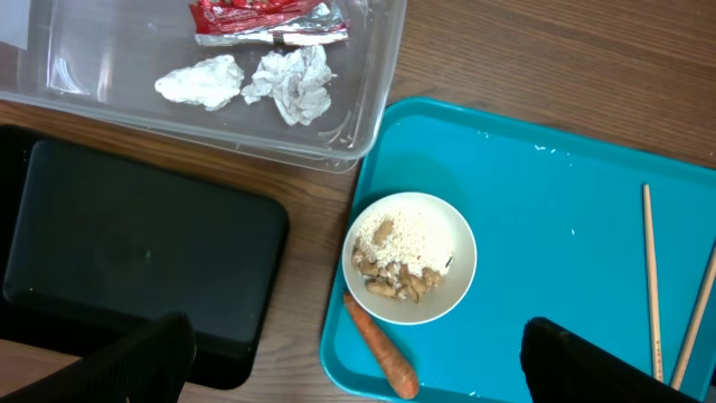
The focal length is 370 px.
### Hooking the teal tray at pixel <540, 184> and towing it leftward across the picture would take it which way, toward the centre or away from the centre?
toward the centre

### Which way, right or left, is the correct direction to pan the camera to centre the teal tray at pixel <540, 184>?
right

